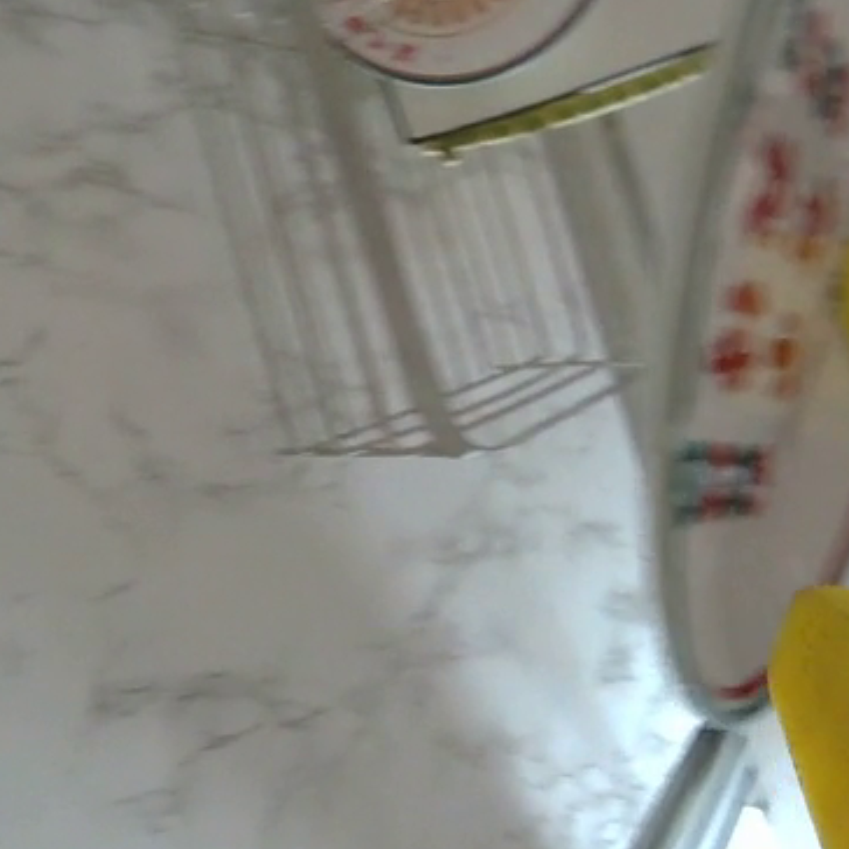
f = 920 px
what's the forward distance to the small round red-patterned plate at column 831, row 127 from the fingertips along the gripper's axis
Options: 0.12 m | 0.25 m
0.12 m
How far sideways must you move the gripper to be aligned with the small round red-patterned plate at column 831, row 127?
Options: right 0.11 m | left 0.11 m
right 0.11 m
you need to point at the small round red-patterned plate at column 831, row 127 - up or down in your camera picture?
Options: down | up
up
